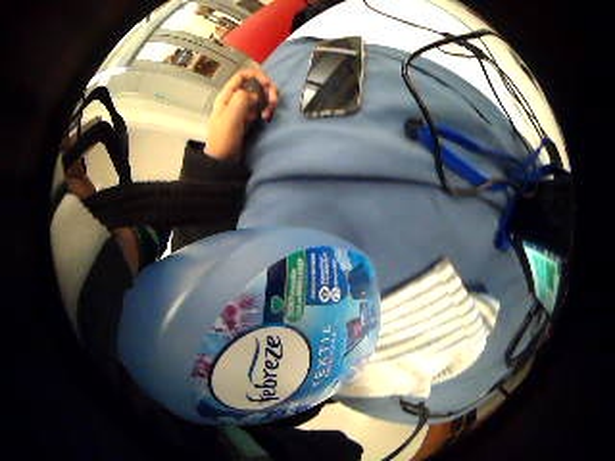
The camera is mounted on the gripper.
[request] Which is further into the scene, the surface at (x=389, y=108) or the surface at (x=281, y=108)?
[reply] the surface at (x=281, y=108)
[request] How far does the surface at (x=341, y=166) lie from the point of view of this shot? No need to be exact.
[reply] approximately 0.13 m
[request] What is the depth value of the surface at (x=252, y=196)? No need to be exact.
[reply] approximately 0.19 m
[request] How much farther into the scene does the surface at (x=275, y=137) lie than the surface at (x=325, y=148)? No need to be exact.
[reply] approximately 0.03 m
